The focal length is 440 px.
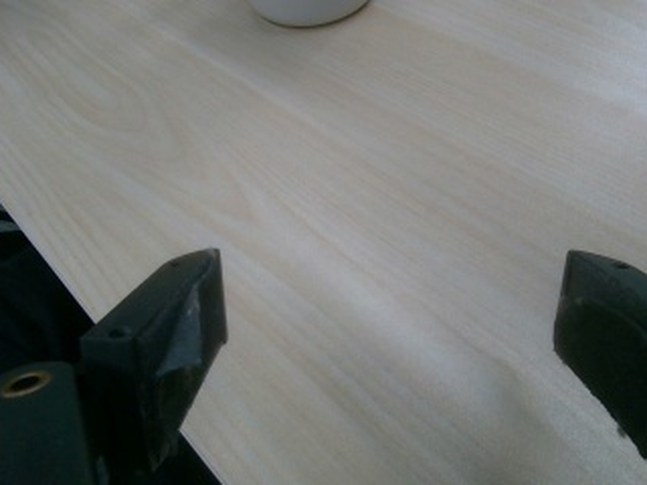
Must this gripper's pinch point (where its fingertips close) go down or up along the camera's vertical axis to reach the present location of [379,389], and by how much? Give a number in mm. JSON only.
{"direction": "down", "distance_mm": 36}

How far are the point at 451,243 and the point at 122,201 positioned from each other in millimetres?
129

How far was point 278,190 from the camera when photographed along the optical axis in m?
0.170

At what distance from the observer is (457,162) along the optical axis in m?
0.164

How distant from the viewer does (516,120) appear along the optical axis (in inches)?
6.72

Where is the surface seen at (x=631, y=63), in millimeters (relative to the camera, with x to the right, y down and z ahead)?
(131, -76, 178)

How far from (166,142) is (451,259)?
0.429 ft

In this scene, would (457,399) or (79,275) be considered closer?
(457,399)

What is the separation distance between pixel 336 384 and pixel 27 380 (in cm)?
8.3

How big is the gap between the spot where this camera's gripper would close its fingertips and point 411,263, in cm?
3.7

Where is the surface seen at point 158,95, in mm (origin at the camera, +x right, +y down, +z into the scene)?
(-77, -69, 212)

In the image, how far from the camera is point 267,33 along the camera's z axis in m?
0.226

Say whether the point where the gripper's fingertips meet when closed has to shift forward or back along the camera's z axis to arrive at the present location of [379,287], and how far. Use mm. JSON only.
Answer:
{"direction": "forward", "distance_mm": 31}

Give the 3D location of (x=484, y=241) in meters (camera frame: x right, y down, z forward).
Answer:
(0.054, 0.000, 0.146)

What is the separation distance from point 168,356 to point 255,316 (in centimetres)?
7.2

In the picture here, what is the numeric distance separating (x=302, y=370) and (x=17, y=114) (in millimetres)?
195

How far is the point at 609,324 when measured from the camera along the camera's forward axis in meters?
0.076

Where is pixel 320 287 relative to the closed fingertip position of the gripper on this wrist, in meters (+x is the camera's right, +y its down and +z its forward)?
(-0.016, 0.009, 0.035)

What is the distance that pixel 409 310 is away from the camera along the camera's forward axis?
0.137 meters

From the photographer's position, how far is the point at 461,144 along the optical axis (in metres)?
0.169

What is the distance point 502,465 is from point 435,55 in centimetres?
16.8

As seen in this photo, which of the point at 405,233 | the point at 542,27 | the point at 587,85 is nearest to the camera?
the point at 405,233

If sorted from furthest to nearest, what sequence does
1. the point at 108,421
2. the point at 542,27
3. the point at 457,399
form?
the point at 542,27
the point at 457,399
the point at 108,421

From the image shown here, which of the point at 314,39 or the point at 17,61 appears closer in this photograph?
the point at 314,39

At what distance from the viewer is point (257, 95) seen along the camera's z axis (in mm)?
201

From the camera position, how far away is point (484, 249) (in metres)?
0.144

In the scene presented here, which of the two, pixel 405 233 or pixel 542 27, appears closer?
pixel 405 233
